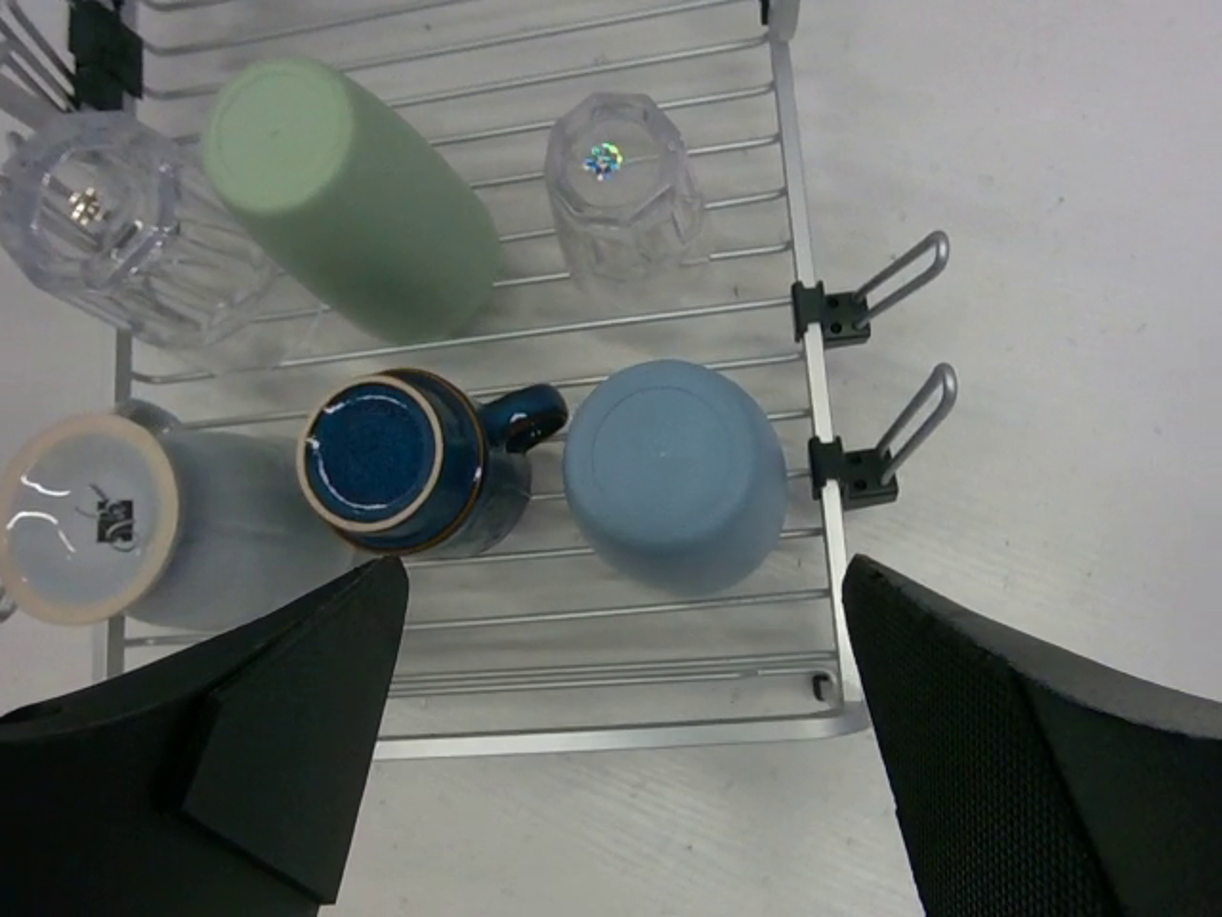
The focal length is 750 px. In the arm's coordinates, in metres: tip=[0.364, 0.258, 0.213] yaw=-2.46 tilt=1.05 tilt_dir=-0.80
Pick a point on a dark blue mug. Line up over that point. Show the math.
Dark blue mug: pixel (413, 469)
Where the gripper would land: (652, 570)
Offset right in the picture ≈ -0.076 m
Offset up in the picture ≈ 0.032 m
Picture right, in the arm's axes = (cos(yaw), sin(yaw)) = (cos(-2.46), sin(-2.46)) = (-0.777, -0.630)
Picture up, in the arm's axes = (-sin(yaw), cos(yaw)) = (0.630, -0.777)
Move = offset right · picture right + offset up · picture up = -0.076 · (-0.777, -0.630) + 0.032 · (0.630, -0.777) = (0.079, 0.023) m
Goal = tip + move = (0.364, 0.258) + (0.079, 0.023) = (0.443, 0.281) m
Length of the move = √(0.079² + 0.023²) = 0.082 m
Lined up to begin with (within 0.02 m)? 0.082 ≥ 0.02, so no
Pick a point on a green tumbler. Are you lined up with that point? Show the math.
Green tumbler: pixel (346, 195)
Where the gripper would land: (652, 570)
Offset right in the picture ≈ -0.093 m
Offset up in the picture ≈ 0.114 m
Picture right, in the arm's axes = (cos(yaw), sin(yaw)) = (cos(-2.46), sin(-2.46)) = (-0.777, -0.630)
Picture up, in the arm's axes = (-sin(yaw), cos(yaw)) = (0.630, -0.777)
Move = offset right · picture right + offset up · picture up = -0.093 · (-0.777, -0.630) + 0.114 · (0.630, -0.777) = (0.144, -0.030) m
Goal = tip + move = (0.364, 0.258) + (0.144, -0.030) = (0.508, 0.228) m
Length of the move = √(0.144² + (-0.030)²) = 0.147 m
Lined up (within 0.02 m)? 0.147 ≥ 0.02, so no
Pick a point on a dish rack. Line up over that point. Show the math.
Dish rack: pixel (537, 650)
Where the gripper would land: (652, 570)
Offset right in the picture ≈ -0.071 m
Offset up in the picture ≈ -0.032 m
Picture right, in the arm's axes = (cos(yaw), sin(yaw)) = (cos(-2.46), sin(-2.46)) = (-0.777, -0.630)
Picture up, in the arm's axes = (-sin(yaw), cos(yaw)) = (0.630, -0.777)
Move = offset right · picture right + offset up · picture up = -0.071 · (-0.777, -0.630) + (-0.032) · (0.630, -0.777) = (0.035, 0.070) m
Goal = tip + move = (0.364, 0.258) + (0.035, 0.070) = (0.399, 0.328) m
Length of the move = √(0.035² + 0.070²) = 0.078 m
Lined up to begin with (within 0.02 m)? 0.078 ≥ 0.02, so no
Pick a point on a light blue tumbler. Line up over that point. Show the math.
Light blue tumbler: pixel (676, 488)
Where the gripper would land: (652, 570)
Offset right in the picture ≈ 0.008 m
Offset up in the picture ≈ 0.021 m
Picture right, in the arm's axes = (cos(yaw), sin(yaw)) = (cos(-2.46), sin(-2.46)) = (-0.777, -0.630)
Picture up, in the arm's axes = (-sin(yaw), cos(yaw)) = (0.630, -0.777)
Move = offset right · picture right + offset up · picture up = 0.008 · (-0.777, -0.630) + 0.021 · (0.630, -0.777) = (0.007, -0.021) m
Goal = tip + move = (0.364, 0.258) + (0.007, -0.021) = (0.371, 0.237) m
Length of the move = √(0.007² + (-0.021)²) = 0.022 m
Lined up to begin with (within 0.02 m)? 0.022 ≥ 0.02, so no
